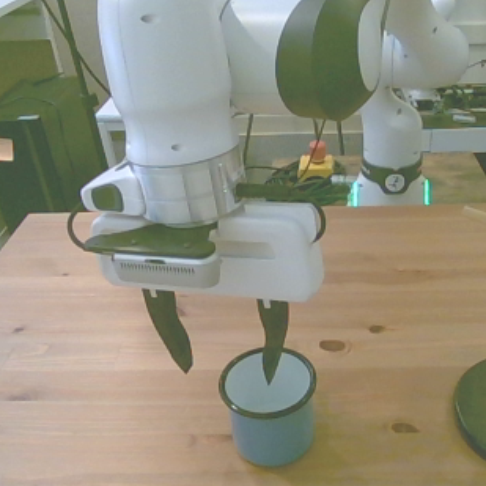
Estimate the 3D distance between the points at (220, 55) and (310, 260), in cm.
16.6
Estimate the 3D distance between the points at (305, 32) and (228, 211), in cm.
14.4
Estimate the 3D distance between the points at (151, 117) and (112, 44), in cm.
5.2
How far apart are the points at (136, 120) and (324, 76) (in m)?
0.138
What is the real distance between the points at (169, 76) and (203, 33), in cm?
3.7
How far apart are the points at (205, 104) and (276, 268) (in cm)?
13.6
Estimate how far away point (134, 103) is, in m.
0.416
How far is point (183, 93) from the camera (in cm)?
41.3
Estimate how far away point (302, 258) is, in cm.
47.0
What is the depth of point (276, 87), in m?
0.460
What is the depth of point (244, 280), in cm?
49.7
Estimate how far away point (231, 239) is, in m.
0.484
